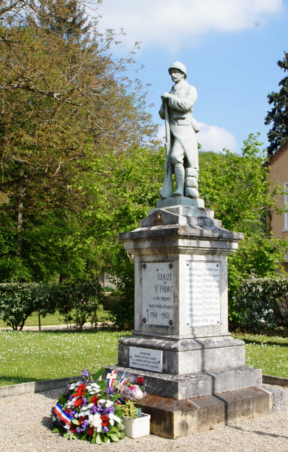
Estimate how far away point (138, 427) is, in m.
5.40
